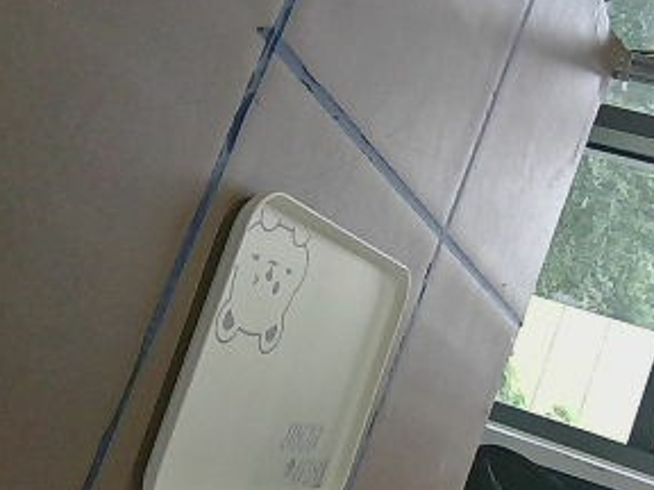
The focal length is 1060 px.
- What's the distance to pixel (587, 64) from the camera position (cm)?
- About 132.1 centimetres.
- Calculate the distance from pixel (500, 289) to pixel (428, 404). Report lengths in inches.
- About 7.9 inches.
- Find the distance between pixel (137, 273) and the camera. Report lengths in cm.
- About 59.9 centimetres.
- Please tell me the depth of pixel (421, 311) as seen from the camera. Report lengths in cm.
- About 101.9 centimetres.
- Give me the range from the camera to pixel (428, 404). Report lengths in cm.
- About 112.0 centimetres.
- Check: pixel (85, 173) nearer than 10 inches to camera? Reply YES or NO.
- NO.
